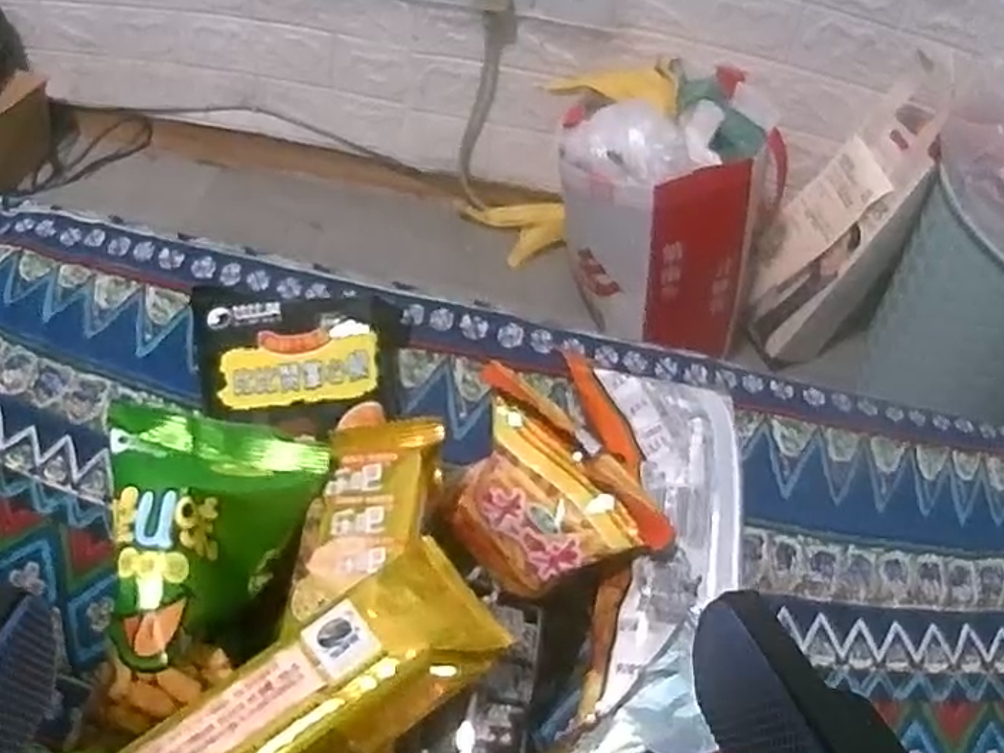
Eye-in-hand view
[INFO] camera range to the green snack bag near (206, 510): 28.3cm
